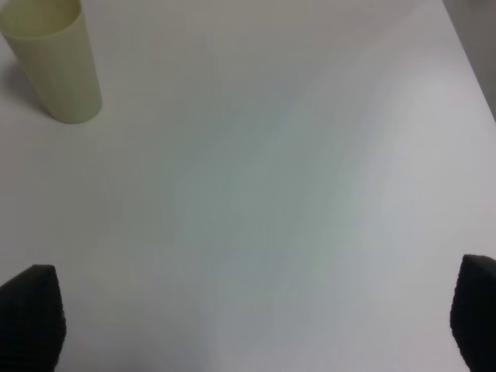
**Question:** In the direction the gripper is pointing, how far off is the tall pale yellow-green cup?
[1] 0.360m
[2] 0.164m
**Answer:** 1

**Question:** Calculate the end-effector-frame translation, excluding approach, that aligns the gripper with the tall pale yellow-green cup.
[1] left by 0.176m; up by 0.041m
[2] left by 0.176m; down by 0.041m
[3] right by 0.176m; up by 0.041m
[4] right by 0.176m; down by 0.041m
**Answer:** 1

